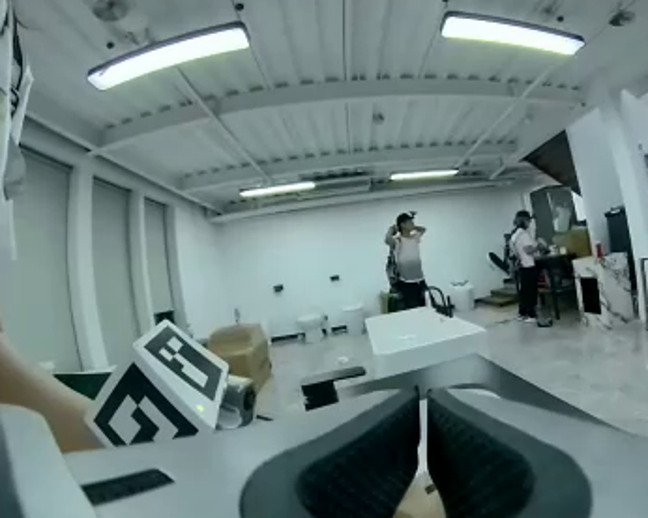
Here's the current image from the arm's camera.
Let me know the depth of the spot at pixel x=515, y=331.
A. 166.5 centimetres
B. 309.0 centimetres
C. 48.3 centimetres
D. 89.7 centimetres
B. 309.0 centimetres
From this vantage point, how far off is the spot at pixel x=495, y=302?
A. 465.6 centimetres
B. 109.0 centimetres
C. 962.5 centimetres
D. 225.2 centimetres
A. 465.6 centimetres
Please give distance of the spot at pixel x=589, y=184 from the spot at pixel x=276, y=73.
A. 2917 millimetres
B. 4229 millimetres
B. 4229 millimetres
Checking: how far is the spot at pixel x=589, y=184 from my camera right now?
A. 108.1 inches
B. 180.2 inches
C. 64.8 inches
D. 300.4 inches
A. 108.1 inches
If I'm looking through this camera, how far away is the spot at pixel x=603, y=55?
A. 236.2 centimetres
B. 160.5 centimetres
B. 160.5 centimetres
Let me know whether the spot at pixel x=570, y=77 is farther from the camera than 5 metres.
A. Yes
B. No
B. No
